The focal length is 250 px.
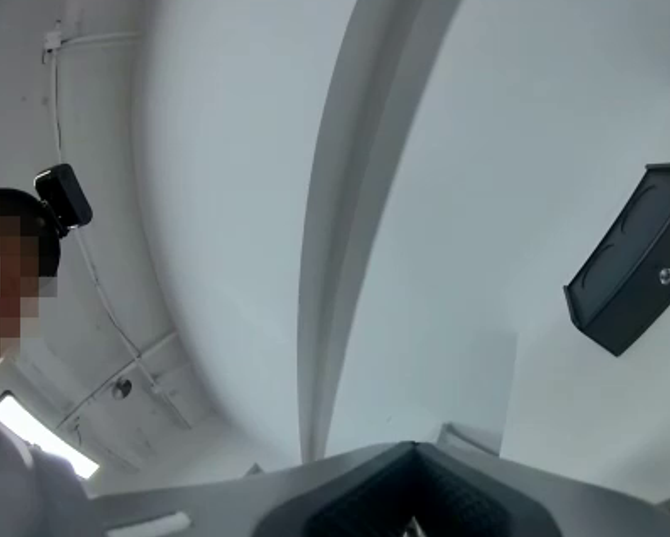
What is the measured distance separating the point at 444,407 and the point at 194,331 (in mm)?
1684

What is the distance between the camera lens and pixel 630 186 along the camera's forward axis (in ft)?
1.037

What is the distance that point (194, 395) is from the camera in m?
2.546

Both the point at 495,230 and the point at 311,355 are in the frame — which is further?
the point at 311,355

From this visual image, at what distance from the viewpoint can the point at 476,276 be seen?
2.044ft

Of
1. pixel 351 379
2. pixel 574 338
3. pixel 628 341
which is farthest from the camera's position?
pixel 351 379

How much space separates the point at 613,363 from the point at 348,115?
74.8 cm

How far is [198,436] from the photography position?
2.564 m

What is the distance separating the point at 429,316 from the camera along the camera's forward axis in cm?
76.0

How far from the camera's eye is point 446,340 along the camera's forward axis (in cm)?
75.0

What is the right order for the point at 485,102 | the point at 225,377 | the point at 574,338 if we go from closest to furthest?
the point at 574,338 < the point at 485,102 < the point at 225,377

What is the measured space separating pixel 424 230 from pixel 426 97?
0.340 meters

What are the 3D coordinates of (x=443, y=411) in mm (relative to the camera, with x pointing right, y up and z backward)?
(423, -587, -874)

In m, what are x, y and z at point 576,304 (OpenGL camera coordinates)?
(0.319, -0.035, -0.241)

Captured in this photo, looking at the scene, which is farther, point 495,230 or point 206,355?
point 206,355

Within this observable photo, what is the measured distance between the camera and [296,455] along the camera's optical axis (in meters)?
1.766

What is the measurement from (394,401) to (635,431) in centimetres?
102.0

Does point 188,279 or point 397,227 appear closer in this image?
point 397,227

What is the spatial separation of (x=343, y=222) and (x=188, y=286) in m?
1.123

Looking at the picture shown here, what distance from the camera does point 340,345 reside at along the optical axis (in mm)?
1075

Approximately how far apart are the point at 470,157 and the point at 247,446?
3263mm

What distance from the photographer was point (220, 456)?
96.08 inches

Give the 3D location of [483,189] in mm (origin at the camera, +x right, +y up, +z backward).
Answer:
(342, 205, -546)
